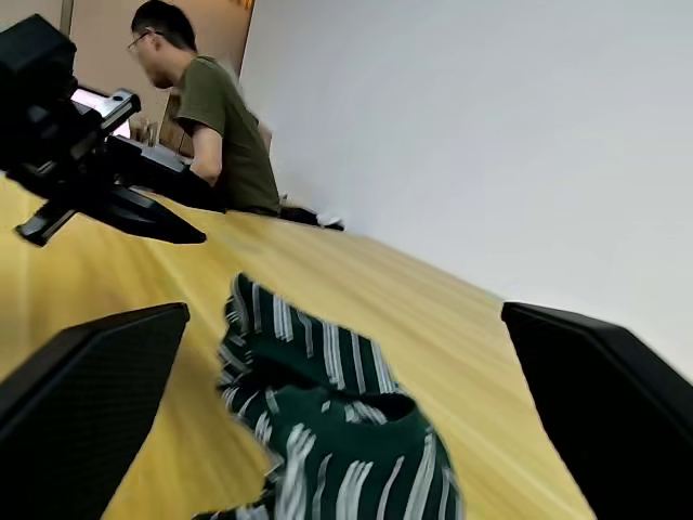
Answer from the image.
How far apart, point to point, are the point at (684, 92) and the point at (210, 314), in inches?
~34 inches
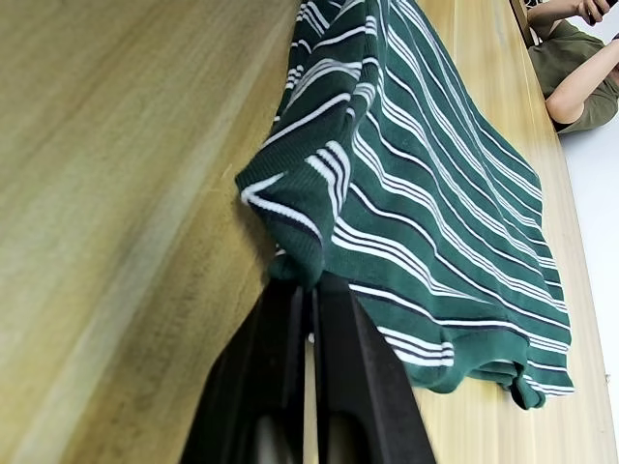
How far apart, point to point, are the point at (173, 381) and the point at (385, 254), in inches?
~4 inches
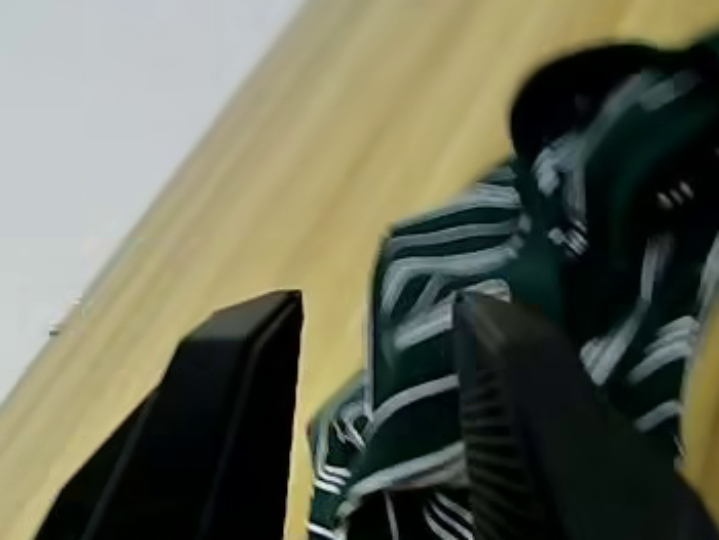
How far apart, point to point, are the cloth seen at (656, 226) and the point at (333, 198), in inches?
~10 inches
